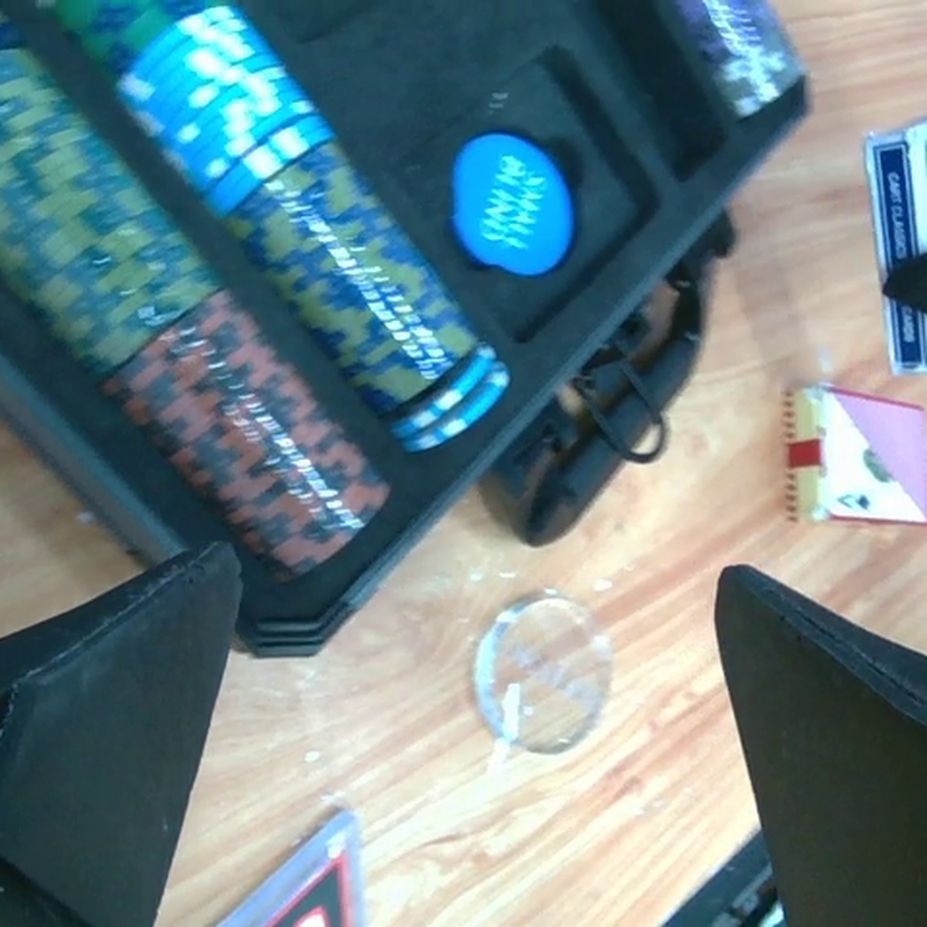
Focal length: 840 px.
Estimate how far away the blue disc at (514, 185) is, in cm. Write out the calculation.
Actual span ≈ 4.9 cm
Opposite edges: (514, 136), (514, 273)
Span in pixels = 273 - 136 = 137 px
Depth = focal length * actual span / span in pixels = 840 * 4.9 / 137 = 30.0 cm
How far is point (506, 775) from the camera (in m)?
0.305
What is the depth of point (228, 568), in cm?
14.4
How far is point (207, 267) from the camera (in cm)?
20.4
